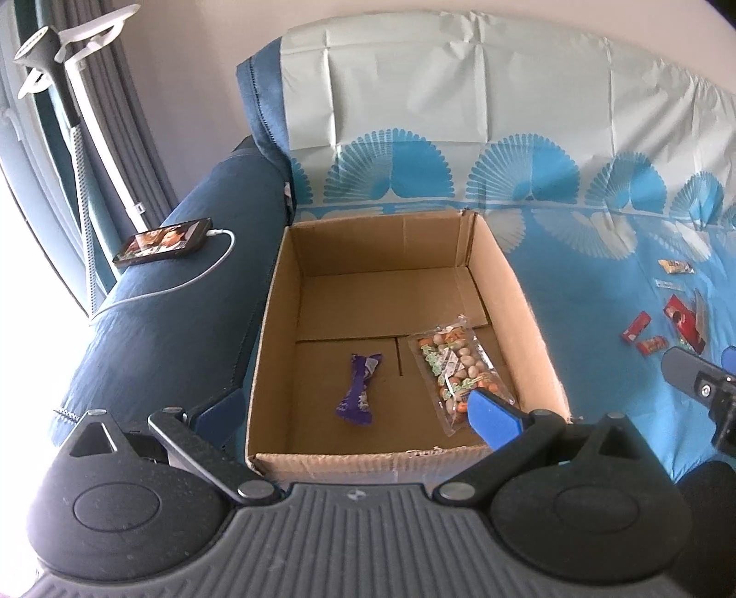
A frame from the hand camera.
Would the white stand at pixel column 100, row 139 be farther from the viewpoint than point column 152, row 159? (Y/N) N.
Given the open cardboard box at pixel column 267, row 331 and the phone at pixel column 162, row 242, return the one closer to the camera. open cardboard box
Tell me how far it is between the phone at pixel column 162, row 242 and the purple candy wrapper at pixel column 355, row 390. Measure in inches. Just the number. 13.4
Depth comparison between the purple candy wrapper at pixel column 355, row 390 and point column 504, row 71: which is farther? point column 504, row 71
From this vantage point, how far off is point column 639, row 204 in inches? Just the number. 24.1
